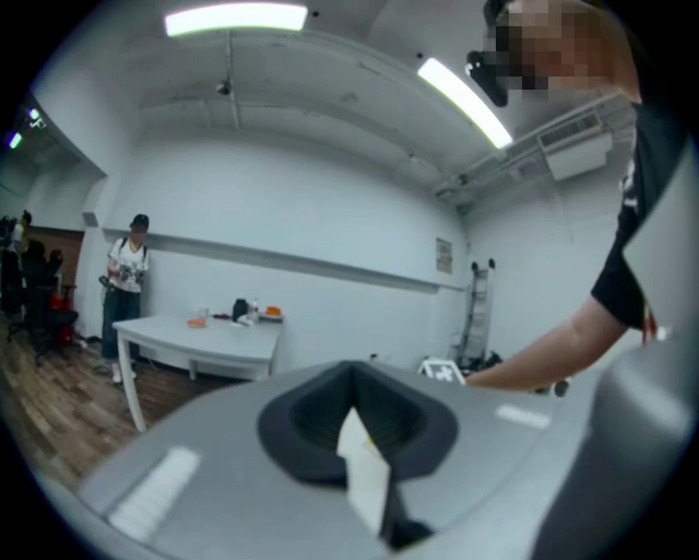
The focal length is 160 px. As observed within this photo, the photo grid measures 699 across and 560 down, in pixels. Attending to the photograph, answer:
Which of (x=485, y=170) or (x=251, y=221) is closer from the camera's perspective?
(x=251, y=221)

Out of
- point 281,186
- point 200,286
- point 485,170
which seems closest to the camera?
point 200,286

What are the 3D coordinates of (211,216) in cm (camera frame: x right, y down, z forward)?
(-146.0, -67.0, 134.8)

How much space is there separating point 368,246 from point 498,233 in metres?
2.342

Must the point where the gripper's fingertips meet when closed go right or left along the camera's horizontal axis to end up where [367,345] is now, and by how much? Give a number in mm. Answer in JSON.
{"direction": "right", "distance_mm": 192}

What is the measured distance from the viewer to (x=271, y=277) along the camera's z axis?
1.618m

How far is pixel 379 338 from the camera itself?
205.1 cm

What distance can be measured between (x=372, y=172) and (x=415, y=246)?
1.238 metres

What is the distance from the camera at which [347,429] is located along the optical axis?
1.050 ft

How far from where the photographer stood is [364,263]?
6.412 ft

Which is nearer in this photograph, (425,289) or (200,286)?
(200,286)

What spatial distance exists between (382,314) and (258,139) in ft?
9.078

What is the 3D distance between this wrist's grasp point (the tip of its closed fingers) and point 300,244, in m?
1.730

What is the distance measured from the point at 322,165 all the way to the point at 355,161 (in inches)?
19.69

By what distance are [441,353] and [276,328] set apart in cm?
258.6

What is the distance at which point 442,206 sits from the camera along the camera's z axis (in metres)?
2.643

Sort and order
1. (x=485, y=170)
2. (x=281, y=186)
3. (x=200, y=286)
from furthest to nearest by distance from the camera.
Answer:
(x=485, y=170), (x=281, y=186), (x=200, y=286)

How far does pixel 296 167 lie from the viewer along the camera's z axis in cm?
169.8

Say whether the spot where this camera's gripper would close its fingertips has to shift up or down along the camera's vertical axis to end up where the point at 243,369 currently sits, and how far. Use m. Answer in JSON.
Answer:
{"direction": "down", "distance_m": 0.872}

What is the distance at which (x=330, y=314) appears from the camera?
183.1 centimetres

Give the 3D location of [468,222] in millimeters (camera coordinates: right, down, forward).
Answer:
(2322, -1152, 2794)

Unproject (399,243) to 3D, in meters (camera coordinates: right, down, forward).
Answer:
(0.649, -0.504, 2.170)

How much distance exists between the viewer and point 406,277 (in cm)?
219.0

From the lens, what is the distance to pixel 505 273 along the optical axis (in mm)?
2069

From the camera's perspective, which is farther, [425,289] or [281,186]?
[425,289]

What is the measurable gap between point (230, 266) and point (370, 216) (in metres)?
1.725

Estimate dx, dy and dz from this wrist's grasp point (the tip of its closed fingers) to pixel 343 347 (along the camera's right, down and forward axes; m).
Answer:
(-0.103, 0.739, 1.754)
